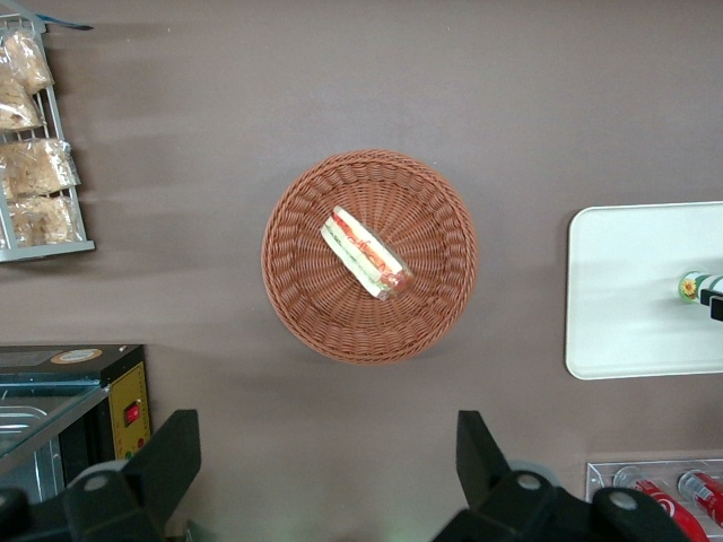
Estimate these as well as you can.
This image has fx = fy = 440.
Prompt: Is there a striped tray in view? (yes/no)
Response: No

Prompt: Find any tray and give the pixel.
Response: (632, 294)

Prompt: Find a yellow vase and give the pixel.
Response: I don't see a yellow vase.

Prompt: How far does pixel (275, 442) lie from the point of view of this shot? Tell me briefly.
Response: From the lens, pixel (275, 442) is about 26.2 inches away.

